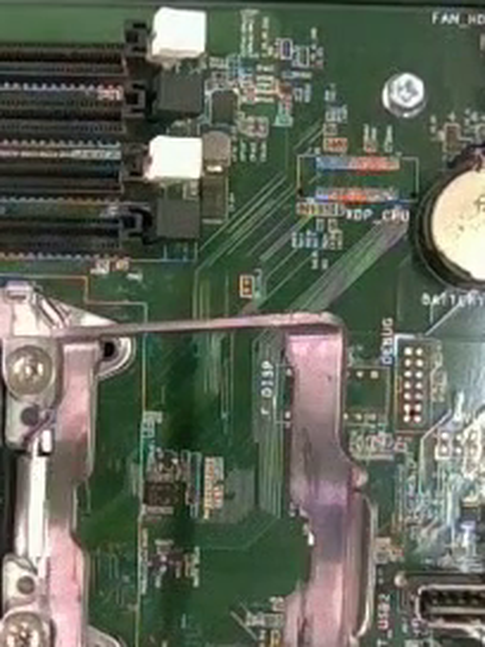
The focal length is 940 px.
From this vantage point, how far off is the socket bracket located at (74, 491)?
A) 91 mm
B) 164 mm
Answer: B
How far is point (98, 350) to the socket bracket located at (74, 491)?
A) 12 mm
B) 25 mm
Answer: B
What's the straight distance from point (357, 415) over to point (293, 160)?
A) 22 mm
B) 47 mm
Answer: B
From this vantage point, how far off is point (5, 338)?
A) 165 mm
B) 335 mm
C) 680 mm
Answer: A
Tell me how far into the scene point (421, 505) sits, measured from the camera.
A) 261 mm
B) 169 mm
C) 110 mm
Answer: B
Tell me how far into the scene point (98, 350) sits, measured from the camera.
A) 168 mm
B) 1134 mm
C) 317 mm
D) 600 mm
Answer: A
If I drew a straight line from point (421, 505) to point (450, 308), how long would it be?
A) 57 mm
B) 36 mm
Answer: B
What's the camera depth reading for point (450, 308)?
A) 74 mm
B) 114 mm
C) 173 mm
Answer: C
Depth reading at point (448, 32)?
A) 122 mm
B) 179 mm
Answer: B
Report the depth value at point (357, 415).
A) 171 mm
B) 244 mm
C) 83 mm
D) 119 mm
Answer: A
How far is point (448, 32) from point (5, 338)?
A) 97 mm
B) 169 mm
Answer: A
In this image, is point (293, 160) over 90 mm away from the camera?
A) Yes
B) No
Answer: A
